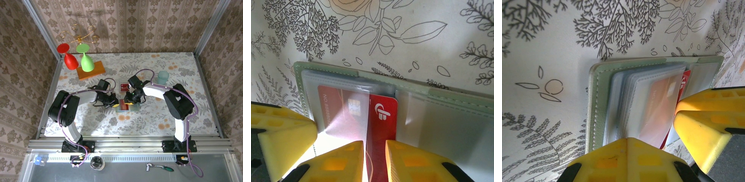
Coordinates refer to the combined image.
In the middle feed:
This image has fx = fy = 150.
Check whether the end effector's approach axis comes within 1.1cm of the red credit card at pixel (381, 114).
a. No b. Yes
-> a. No
